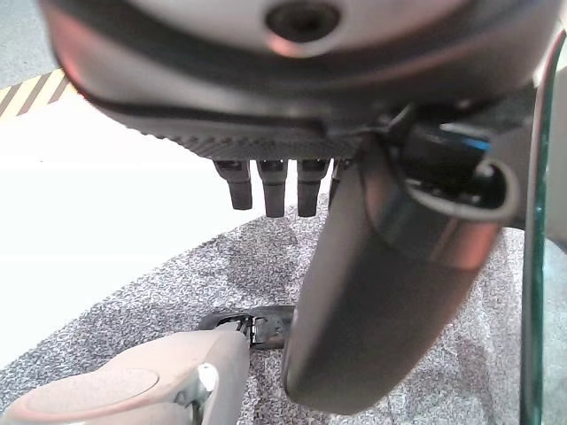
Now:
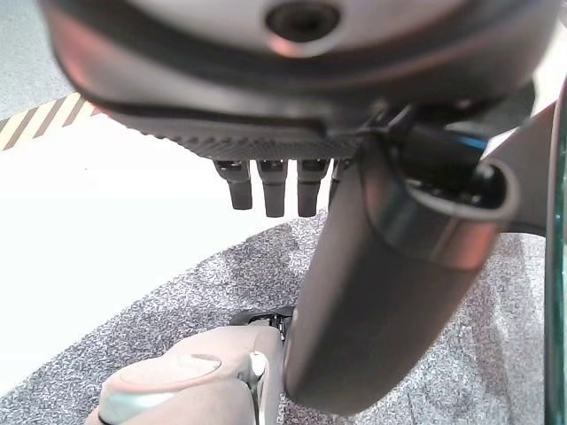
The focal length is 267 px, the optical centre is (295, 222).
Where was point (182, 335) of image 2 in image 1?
[146, 339]
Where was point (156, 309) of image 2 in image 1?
[118, 312]
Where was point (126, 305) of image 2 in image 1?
[85, 308]
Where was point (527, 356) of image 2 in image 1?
[509, 352]
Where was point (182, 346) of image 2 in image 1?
[120, 361]
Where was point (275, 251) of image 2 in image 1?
[249, 248]
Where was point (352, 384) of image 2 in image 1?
on the gripper
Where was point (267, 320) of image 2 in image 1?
[237, 322]
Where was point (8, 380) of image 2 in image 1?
out of view
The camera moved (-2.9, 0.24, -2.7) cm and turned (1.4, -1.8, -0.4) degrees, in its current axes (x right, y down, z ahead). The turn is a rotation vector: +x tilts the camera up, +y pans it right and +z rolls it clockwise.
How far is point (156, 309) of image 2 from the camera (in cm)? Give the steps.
Same point in image 1: (118, 312)
Lens distortion: small
With the camera's turn undone = (118, 312) rotated by (-1.4, 1.8, 0.4) degrees = (128, 316)
Parallax in x = 128 - 156 = -28 px
Pixels from centre = 128 - 295 = -167 px
Depth = (focal length × move right - pixels from centre × move ahead) / parallax = (267 × (-2.9) - (-167) × (-2.7)) / (-28) = (-774.3 - 450.9) / (-28) = -1225.2 / (-28) = 43.8 cm
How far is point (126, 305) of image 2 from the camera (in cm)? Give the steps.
Same point in image 1: (85, 308)
Lens distortion: small
With the camera's turn undone = (85, 308) rotated by (-1.4, 1.8, 0.4) degrees = (96, 312)
Parallax in x = 96 - 126 = -30 px
Pixels from centre = 96 - 295 = -199 px
Depth = (focal length × move right - pixels from centre × move ahead) / parallax = (267 × (-2.9) - (-199) × (-2.7)) / (-30) = (-774.3 - 537.3) / (-30) = -1311.6 / (-30) = 43.7 cm
